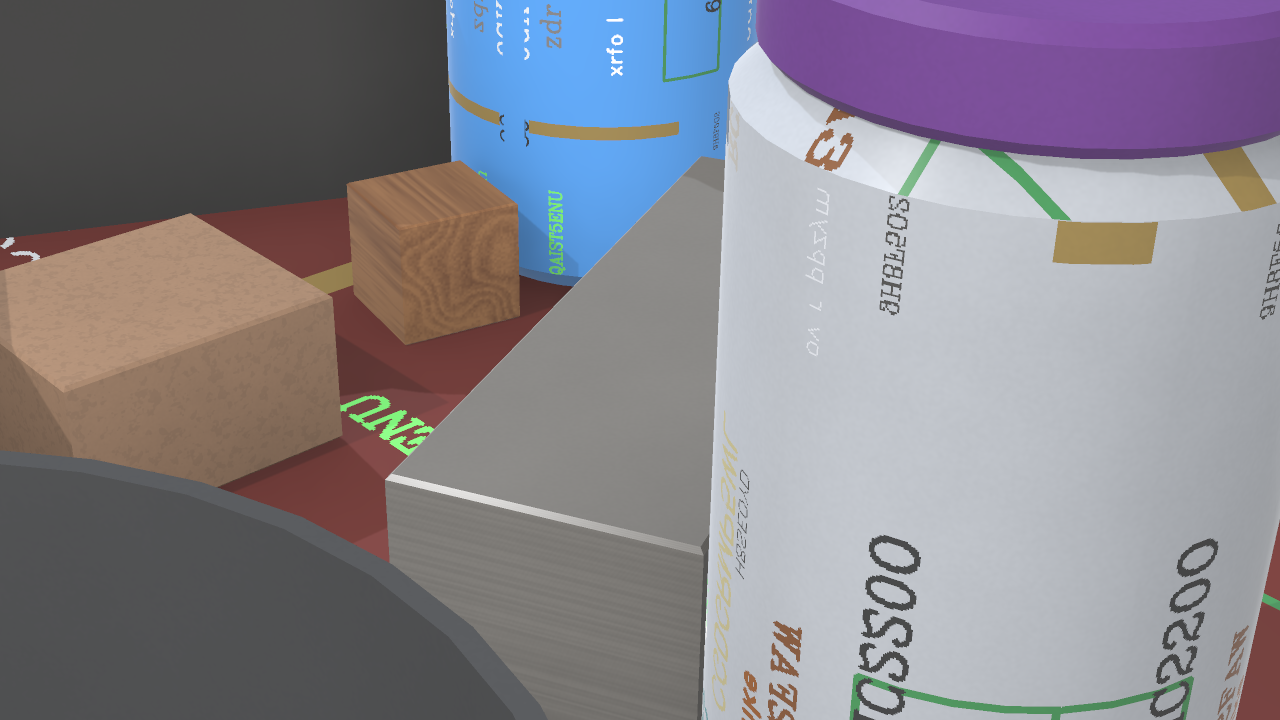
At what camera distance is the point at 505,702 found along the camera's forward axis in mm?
182

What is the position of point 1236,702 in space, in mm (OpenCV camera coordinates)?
(81, 47, 248)

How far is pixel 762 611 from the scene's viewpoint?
0.24 metres

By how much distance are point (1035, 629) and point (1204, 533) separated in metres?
0.02

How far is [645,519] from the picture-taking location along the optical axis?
0.28 meters

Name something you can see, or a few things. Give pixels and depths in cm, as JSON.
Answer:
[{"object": "box", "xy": [167, 355], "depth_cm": 36.7}]

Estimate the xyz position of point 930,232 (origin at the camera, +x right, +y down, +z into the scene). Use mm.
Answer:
(32, -14, 198)

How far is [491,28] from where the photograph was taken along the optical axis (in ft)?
1.47

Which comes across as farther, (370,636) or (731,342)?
(731,342)

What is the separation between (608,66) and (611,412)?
15.2 cm

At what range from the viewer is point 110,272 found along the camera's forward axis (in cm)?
39.8

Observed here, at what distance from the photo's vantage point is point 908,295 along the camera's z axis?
202 millimetres

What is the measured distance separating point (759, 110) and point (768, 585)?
6.2 centimetres

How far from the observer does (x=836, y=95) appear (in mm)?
203

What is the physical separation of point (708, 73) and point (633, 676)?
0.20 metres

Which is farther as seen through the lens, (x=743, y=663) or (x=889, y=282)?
(x=743, y=663)

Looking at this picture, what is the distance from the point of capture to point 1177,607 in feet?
0.73

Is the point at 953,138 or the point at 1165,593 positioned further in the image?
the point at 1165,593
